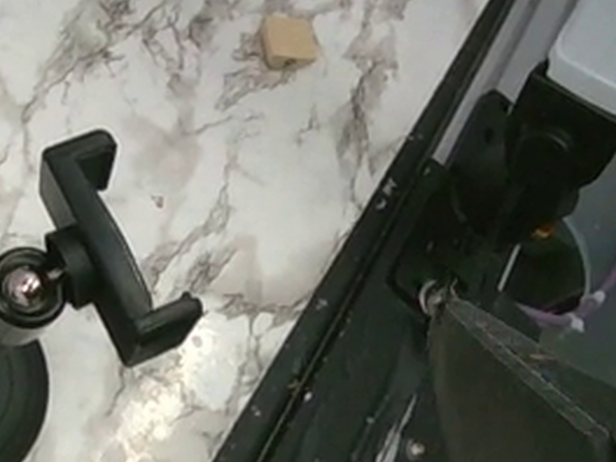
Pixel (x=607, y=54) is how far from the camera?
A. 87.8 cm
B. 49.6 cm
B. 49.6 cm
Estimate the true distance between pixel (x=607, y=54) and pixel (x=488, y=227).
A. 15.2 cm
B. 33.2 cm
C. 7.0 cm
A. 15.2 cm
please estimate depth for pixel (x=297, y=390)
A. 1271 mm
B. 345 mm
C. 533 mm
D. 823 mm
C. 533 mm
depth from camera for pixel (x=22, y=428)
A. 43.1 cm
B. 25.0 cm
A. 43.1 cm
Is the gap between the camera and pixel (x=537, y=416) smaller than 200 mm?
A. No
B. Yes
B. Yes
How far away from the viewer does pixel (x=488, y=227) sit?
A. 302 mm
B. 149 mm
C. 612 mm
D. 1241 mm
C. 612 mm
